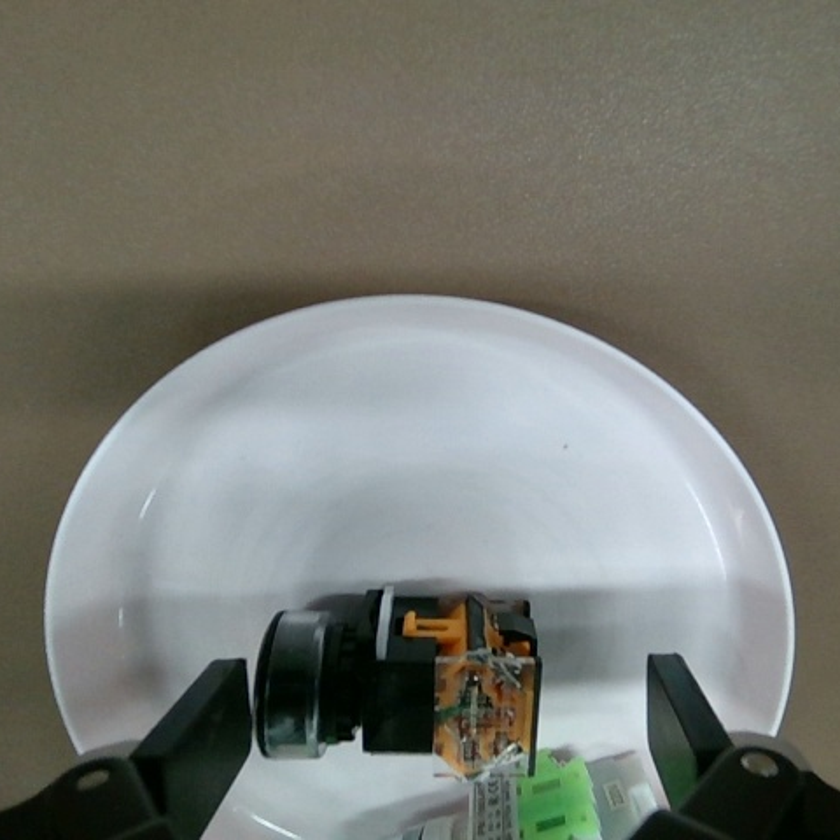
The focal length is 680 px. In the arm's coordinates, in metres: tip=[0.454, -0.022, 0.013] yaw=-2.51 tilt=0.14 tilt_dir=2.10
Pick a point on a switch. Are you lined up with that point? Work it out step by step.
Switch: at (398, 679)
Spot straight below the gripper: (447, 669)
Error right in the picture ≈ -0.010 m
Error up in the picture ≈ 0.005 m
Picture right, in the arm's axes = (cos(yaw), sin(yaw)) = (cos(-2.51), sin(-2.51)) = (-0.807, -0.590)
Picture up, in the arm's axes = (-sin(yaw), cos(yaw)) = (0.590, -0.807)
Move = error right · picture right + error up · picture up = -0.010 · (-0.807, -0.590) + 0.005 · (0.590, -0.807) = (0.011, 0.002) m
Target = tip + move = (0.454, -0.022) + (0.011, 0.002) = (0.465, -0.020) m
Distance to move = √(0.011² + 0.002²) = 0.011 m
Lined up (within 0.02 m)? 0.011 < 0.02, so yes
